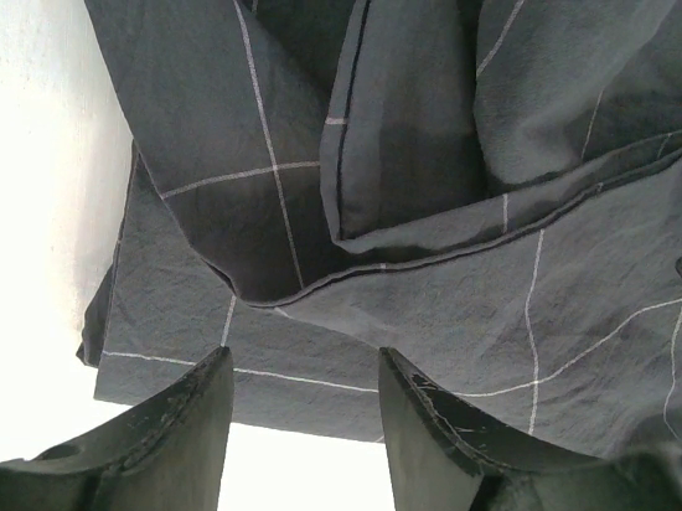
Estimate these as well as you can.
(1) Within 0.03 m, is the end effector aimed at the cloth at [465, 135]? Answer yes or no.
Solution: no
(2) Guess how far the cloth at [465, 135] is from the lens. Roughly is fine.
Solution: about 0.15 m
